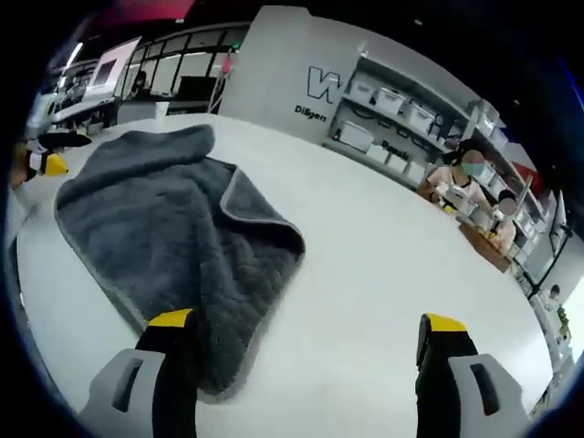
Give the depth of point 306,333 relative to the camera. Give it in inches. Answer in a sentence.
It's roughly 5.9 inches from the lens.
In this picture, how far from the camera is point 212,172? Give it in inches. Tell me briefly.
Looks like 12.5 inches.
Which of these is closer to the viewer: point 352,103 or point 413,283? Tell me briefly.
Looks like point 413,283.
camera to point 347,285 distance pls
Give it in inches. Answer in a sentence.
Its depth is about 8.6 inches.
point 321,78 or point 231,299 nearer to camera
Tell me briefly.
Point 231,299, it seems.
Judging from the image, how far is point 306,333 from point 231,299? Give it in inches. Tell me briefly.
Roughly 2.8 inches.
